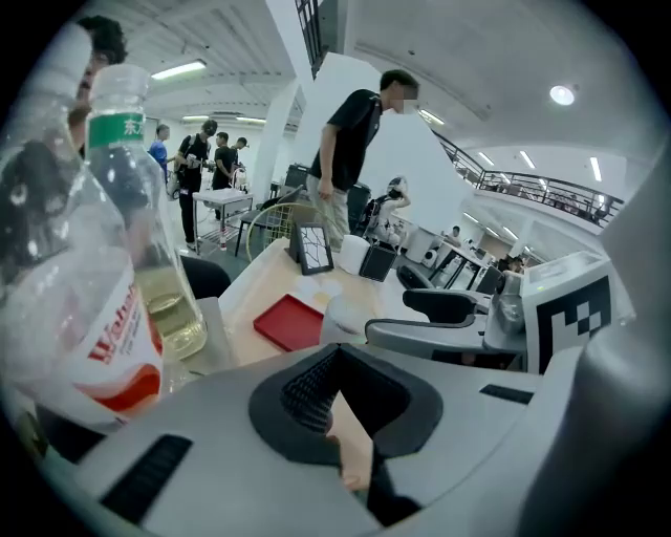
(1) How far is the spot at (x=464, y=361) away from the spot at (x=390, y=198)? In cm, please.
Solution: 236
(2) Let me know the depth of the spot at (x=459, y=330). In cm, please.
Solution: 9
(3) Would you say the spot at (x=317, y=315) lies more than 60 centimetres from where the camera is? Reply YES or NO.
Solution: NO.
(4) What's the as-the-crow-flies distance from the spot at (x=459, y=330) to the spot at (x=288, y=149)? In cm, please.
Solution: 402
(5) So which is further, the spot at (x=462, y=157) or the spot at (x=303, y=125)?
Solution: spot at (x=462, y=157)
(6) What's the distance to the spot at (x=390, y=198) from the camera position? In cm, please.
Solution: 208
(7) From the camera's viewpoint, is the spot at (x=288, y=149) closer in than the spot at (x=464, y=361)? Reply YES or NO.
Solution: NO.
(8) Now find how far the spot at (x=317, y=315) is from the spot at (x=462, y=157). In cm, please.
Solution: 632
